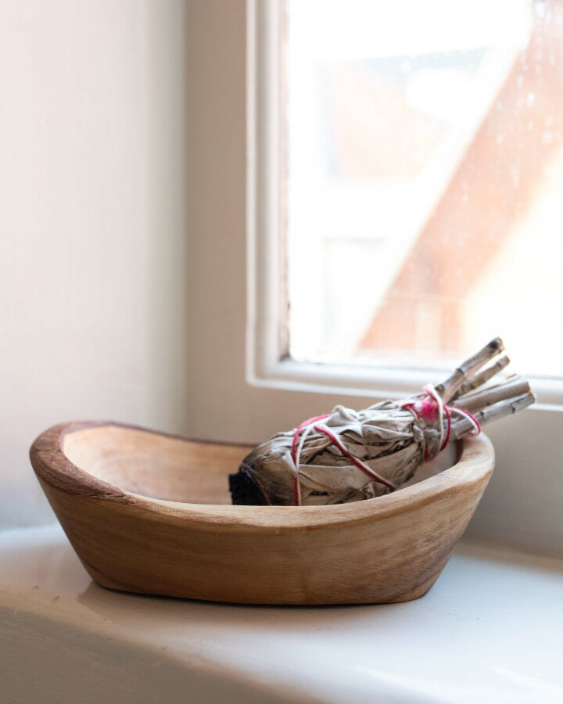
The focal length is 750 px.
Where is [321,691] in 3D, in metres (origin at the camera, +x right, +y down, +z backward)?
(0.02, 0.15, -0.33)

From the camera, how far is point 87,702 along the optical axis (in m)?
0.39

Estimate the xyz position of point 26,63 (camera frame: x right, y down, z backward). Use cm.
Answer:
(-18, -20, -53)

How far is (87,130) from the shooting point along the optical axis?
58cm

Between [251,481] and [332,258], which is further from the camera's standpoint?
[332,258]

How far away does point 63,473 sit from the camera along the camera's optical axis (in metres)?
0.39

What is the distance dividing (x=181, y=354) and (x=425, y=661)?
388 millimetres

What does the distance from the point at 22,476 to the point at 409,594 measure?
0.29m

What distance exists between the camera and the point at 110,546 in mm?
390

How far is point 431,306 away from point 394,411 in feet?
0.55

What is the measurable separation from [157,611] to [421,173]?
400mm

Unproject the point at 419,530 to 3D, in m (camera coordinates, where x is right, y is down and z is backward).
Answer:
(0.07, 0.09, -0.38)

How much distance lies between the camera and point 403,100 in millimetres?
619

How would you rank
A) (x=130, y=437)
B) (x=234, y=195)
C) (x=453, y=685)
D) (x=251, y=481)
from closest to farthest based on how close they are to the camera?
(x=453, y=685) < (x=251, y=481) < (x=130, y=437) < (x=234, y=195)

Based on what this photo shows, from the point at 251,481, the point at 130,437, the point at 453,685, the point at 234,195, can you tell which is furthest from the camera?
the point at 234,195

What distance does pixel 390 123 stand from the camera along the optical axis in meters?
0.63

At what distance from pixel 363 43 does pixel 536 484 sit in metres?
0.39

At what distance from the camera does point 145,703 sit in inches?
14.6

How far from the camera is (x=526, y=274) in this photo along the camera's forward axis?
1.85 ft

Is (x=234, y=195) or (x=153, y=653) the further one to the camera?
(x=234, y=195)

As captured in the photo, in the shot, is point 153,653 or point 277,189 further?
point 277,189

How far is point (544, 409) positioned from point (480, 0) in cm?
31

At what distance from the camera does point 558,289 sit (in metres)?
0.55
